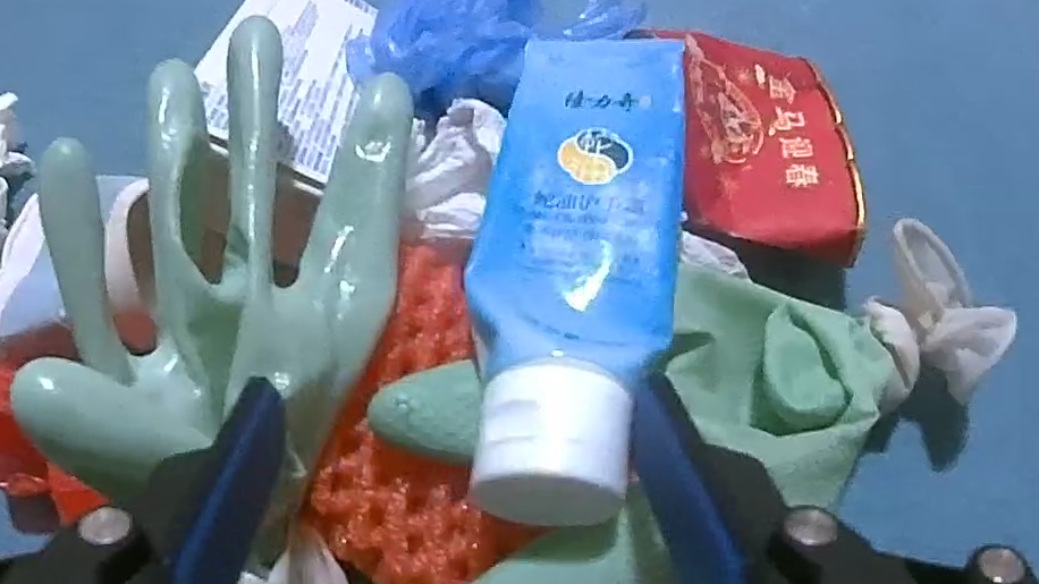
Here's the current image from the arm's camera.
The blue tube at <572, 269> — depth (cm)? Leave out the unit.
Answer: 14.4
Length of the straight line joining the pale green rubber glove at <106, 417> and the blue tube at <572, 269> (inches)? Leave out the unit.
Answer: 3.7
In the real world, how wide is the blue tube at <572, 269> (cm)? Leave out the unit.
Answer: 4.4
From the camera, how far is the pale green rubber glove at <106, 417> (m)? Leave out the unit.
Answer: 0.099
